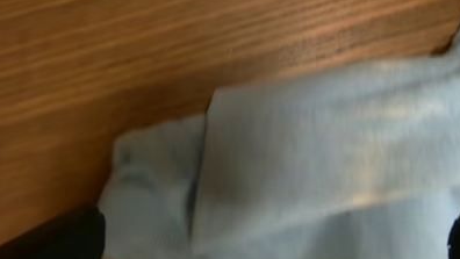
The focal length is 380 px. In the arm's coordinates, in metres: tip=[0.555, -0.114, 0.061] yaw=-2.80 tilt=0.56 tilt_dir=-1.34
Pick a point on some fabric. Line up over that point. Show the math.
Fabric: pixel (287, 196)
Where the gripper would land: (269, 196)
Gap right in the picture ≈ 0.006 m
Gap up in the picture ≈ 0.000 m
Picture right, in the arm's axes = (cos(yaw), sin(yaw)) = (cos(-2.80), sin(-2.80)) = (-0.942, -0.335)
Picture up, in the arm's axes = (-sin(yaw), cos(yaw)) = (0.335, -0.942)
Move = gap right × picture right + gap up × picture up = 0.006 × (-0.942, -0.335) + 0.000 × (0.335, -0.942) = (-0.006, -0.002) m
Goal = tip + move = (0.555, -0.114) + (-0.006, -0.002) = (0.549, -0.116) m
Length of the move = √((-0.006)² + (-0.002)²) = 0.006 m
Already lined up (within 0.02 m)? 0.006 < 0.02, so yes
